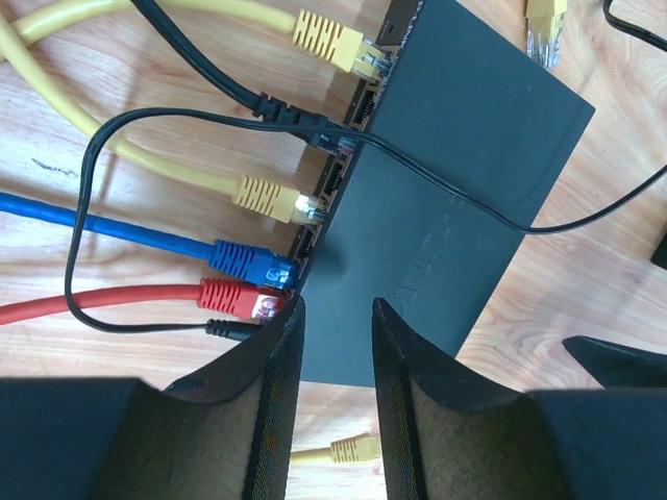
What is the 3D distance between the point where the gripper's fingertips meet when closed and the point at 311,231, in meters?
0.033

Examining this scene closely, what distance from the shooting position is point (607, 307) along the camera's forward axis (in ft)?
0.962

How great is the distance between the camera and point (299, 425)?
0.739ft

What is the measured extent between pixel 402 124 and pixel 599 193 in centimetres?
16.0

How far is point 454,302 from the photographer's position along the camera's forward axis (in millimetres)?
193

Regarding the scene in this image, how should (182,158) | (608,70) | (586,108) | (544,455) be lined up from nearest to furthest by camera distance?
(544,455) → (182,158) → (586,108) → (608,70)

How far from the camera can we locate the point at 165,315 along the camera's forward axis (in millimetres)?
169

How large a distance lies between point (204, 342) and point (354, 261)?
0.078 meters

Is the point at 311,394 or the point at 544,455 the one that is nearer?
the point at 544,455

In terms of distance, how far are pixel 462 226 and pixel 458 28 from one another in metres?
0.076

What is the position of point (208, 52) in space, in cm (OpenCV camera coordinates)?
(-4.5, -6.8, 13.7)

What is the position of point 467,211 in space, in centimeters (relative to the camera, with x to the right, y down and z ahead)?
(5.4, -1.7, 17.3)

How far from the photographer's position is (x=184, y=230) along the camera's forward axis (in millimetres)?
158

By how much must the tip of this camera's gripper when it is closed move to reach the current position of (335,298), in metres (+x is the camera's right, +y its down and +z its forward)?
(-0.001, -0.002, 0.016)

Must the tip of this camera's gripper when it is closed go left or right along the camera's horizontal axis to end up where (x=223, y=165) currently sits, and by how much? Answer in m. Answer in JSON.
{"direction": "left", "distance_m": 0.043}

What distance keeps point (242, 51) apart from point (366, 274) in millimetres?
94

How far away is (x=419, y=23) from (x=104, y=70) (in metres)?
0.103

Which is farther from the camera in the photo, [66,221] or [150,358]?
[150,358]

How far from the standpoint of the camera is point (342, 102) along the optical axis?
0.523ft

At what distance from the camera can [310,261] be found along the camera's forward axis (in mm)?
156

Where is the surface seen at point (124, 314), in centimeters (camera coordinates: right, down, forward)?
(-8.7, 2.5, 16.2)

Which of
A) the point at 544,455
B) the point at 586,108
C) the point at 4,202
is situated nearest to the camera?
the point at 544,455

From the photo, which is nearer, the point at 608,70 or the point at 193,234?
the point at 193,234

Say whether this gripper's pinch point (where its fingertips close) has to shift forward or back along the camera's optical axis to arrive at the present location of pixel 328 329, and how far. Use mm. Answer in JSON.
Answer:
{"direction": "forward", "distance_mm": 22}

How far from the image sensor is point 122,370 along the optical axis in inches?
6.78

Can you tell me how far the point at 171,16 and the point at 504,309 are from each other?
8.93 inches

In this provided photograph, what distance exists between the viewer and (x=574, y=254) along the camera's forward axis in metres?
0.253
